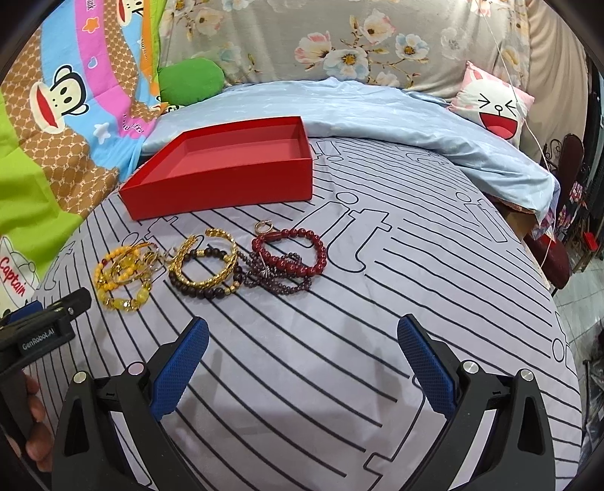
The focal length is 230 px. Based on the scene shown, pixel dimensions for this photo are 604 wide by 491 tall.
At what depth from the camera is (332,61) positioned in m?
0.839

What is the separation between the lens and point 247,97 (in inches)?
27.86

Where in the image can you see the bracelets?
(204, 264)

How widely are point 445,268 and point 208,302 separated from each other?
0.668 feet

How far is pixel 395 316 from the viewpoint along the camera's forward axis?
15.5cm

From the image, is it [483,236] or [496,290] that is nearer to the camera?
[496,290]

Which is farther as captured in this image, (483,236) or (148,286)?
(483,236)

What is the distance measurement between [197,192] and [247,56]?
1077 mm

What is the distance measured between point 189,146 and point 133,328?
0.384 metres

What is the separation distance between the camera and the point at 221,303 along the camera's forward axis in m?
0.169

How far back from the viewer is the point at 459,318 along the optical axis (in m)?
0.147

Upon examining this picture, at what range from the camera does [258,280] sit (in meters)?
0.180

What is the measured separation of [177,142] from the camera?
36.2cm

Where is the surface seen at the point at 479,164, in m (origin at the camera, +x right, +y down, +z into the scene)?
(0.400, -0.204, 0.390)

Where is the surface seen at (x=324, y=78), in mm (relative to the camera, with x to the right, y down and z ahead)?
(108, -874, 924)

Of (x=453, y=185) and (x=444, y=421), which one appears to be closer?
(x=444, y=421)

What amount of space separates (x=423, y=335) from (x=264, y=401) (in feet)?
0.316

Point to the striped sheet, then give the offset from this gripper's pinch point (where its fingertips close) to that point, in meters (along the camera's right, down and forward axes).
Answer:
(340, 359), offset (0.022, 0.030, 0.007)

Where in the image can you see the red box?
(227, 166)

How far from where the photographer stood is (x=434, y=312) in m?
0.154
